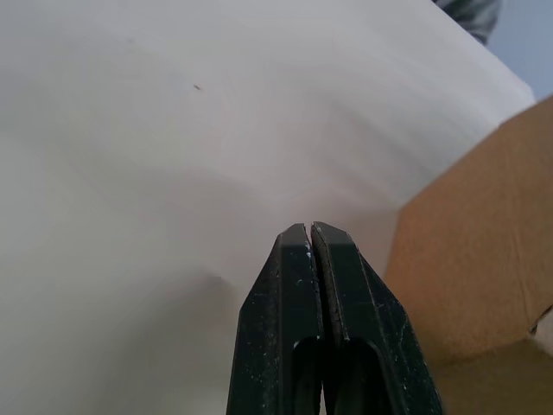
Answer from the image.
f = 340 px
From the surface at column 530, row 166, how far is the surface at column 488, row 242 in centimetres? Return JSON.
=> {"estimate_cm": 3.0}
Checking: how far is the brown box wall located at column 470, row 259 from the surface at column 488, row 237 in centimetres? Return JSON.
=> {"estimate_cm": 0.8}
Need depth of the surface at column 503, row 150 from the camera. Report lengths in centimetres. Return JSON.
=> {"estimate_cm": 12.4}
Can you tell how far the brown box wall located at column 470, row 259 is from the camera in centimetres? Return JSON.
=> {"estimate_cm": 9.8}
